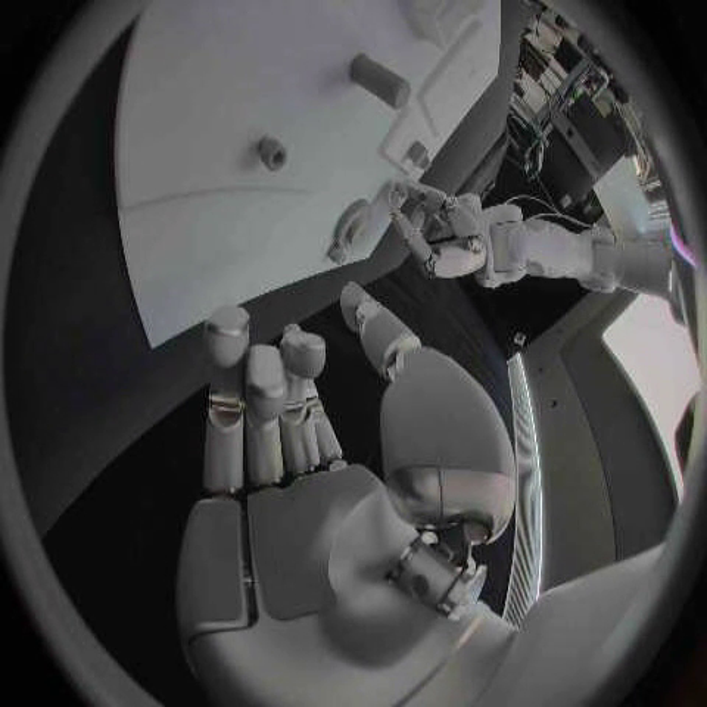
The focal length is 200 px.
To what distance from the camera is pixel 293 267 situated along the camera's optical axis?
8.76 inches

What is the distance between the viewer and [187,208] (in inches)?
3.11

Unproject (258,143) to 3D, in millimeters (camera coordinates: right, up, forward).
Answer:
(-50, 94, 81)

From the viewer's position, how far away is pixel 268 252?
17.1 cm

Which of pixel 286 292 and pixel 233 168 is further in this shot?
pixel 286 292

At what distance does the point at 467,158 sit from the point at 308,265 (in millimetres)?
485

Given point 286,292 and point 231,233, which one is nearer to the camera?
point 231,233

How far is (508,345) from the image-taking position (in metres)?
2.630

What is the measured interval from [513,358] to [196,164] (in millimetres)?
3682

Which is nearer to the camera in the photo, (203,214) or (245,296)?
(203,214)

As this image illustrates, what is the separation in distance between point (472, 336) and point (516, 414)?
3.109ft

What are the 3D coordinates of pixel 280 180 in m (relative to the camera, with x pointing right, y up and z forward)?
(-0.049, 0.101, 0.120)

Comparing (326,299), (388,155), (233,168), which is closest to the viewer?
(233,168)

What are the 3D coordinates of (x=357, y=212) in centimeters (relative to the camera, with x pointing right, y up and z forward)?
(1.1, 13.6, 21.9)

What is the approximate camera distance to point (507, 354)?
2677 millimetres

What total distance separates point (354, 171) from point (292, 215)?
0.077 m

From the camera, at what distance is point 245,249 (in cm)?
14.4

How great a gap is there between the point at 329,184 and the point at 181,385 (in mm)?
258

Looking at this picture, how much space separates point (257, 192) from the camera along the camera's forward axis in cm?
11.2

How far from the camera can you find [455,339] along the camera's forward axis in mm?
1755

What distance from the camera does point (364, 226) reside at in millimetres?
241

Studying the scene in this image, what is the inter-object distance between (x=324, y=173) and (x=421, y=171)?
0.720 ft

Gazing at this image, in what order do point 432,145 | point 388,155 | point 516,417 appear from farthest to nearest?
point 516,417
point 432,145
point 388,155
